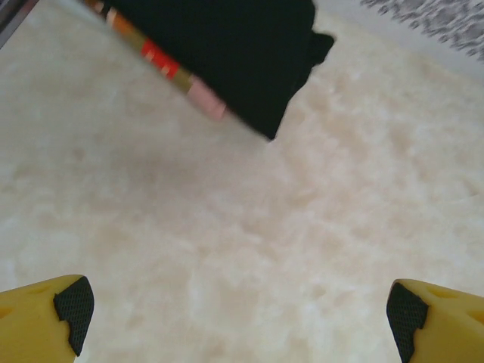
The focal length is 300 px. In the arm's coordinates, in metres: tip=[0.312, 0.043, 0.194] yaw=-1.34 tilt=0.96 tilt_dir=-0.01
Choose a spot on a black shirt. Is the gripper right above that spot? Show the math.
Black shirt: pixel (219, 45)
Where the gripper would land: (168, 316)
Gap right in the image: about 0.015 m
Gap up in the image: about 0.249 m
Image right, in the arm's axes = (cos(yaw), sin(yaw)) = (cos(-1.34), sin(-1.34)) = (0.229, -0.973)
Image up, in the arm's axes = (-sin(yaw), cos(yaw)) = (0.973, 0.229)
Move = gap right * image right + gap up * image up = 0.015 * (0.229, -0.973) + 0.249 * (0.973, 0.229) = (0.246, 0.042) m
Target = tip + move = (0.312, 0.043) + (0.246, 0.042) = (0.558, 0.085) m
Distance to move = sqrt(0.246^2 + 0.042^2) = 0.250 m
Lined up (within 0.02 m)? 0.250 >= 0.02, so no
